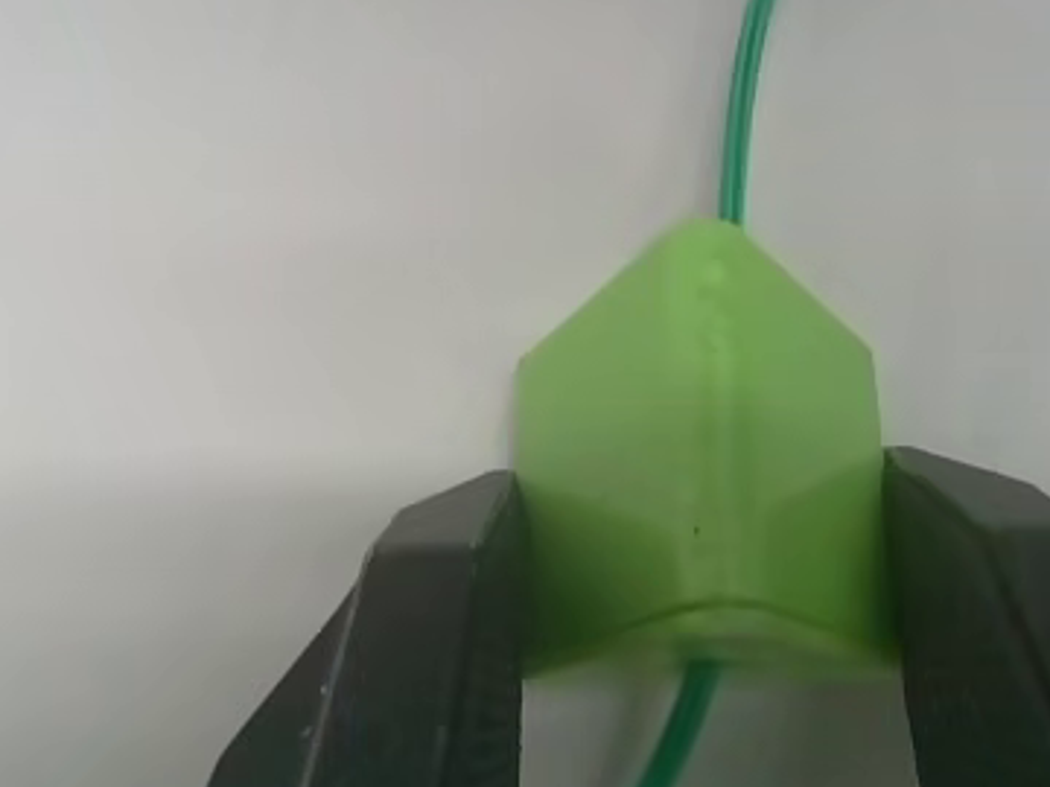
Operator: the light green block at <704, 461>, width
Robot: 0.030 metres.
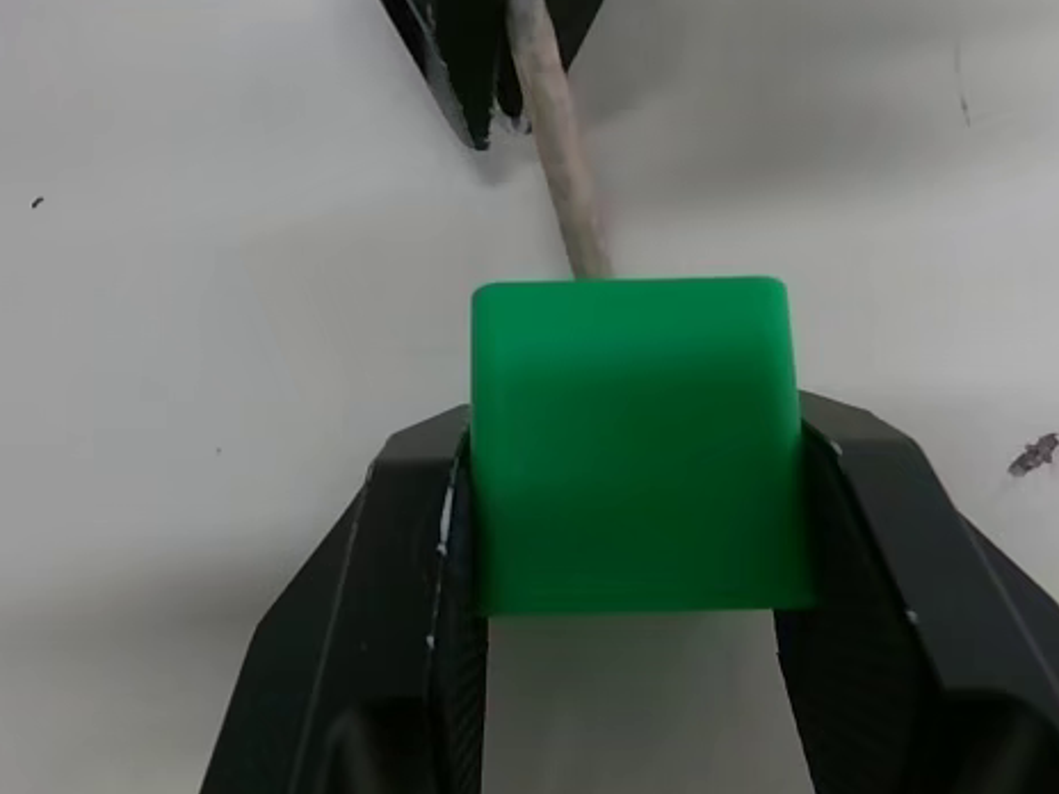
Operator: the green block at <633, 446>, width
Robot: 0.028 metres.
